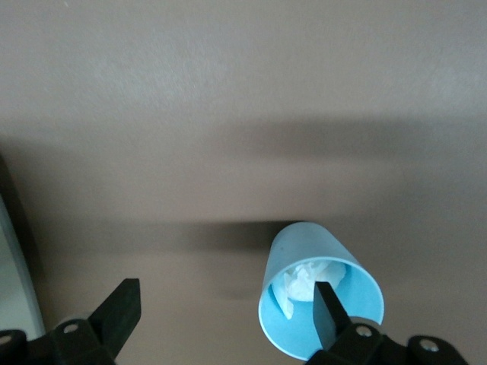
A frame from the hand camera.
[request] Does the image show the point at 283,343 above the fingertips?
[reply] No.
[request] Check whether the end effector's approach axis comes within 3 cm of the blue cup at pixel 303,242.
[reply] No.
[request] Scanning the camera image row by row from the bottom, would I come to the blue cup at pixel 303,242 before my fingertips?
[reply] No.
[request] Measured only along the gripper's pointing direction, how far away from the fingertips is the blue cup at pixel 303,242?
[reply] Approx. 1.5 in.
